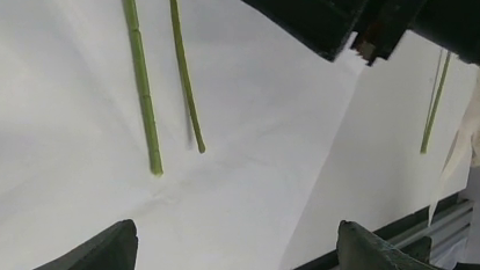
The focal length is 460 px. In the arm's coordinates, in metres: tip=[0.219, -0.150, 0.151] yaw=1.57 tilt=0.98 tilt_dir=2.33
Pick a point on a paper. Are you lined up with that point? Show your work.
Paper: pixel (7, 152)
Where the gripper would land if lowered vertically: (47, 161)
Error right in the picture ≈ -0.019 m
Error up in the picture ≈ 0.009 m
Picture right, in the arm's axes = (cos(yaw), sin(yaw)) = (cos(1.57), sin(1.57)) = (0.001, 1.000)
Picture up, in the arm's axes = (-sin(yaw), cos(yaw)) = (-1.000, 0.001)
Move = error right × picture right + error up × picture up = -0.019 × (0.001, 1.000) + 0.009 × (-1.000, 0.001) = (-0.009, -0.019) m
New position = tip + move = (0.219, -0.150) + (-0.009, -0.019) = (0.210, -0.169) m
Length of the move = √((-0.009)² + (-0.019)²) = 0.021 m
Lined up (within 0.02 m)? 0.021 ≥ 0.02, so no
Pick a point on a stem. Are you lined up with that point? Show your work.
Stem: pixel (153, 153)
Where the gripper would land if lowered vertically: (47, 161)
Error right in the picture ≈ 0.067 m
Error up in the picture ≈ -0.006 m
Picture right, in the arm's axes = (cos(yaw), sin(yaw)) = (cos(1.57), sin(1.57)) = (0.001, 1.000)
Picture up, in the arm's axes = (-sin(yaw), cos(yaw)) = (-1.000, 0.001)
Move = error right × picture right + error up × picture up = 0.067 × (0.001, 1.000) + (-0.006) × (-1.000, 0.001) = (0.006, 0.067) m
New position = tip + move = (0.219, -0.150) + (0.006, 0.067) = (0.225, -0.083) m
Length of the move = √(0.006² + 0.067²) = 0.067 m
Lined up (within 0.02 m)? 0.067 ≥ 0.02, so no
